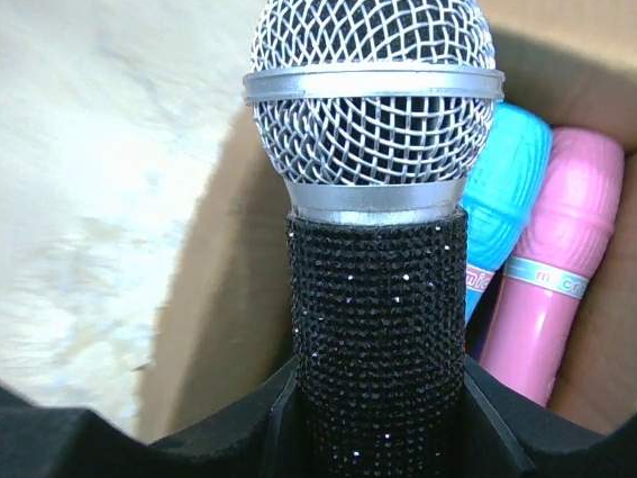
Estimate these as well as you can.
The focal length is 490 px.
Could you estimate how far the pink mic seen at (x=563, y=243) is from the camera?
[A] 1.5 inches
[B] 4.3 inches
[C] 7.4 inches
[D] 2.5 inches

[C] 7.4 inches

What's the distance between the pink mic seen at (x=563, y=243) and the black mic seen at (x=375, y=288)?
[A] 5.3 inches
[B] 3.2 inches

[A] 5.3 inches

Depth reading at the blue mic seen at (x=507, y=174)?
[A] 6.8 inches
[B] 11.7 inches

[A] 6.8 inches

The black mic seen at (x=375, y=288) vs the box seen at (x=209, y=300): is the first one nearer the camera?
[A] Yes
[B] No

[A] Yes

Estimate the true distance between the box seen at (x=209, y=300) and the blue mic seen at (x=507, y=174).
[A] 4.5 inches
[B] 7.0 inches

[A] 4.5 inches

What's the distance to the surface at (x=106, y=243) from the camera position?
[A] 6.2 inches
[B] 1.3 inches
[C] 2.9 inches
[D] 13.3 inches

[D] 13.3 inches

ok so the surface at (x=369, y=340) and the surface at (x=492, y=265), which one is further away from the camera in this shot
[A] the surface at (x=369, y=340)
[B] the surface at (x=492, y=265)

[B] the surface at (x=492, y=265)

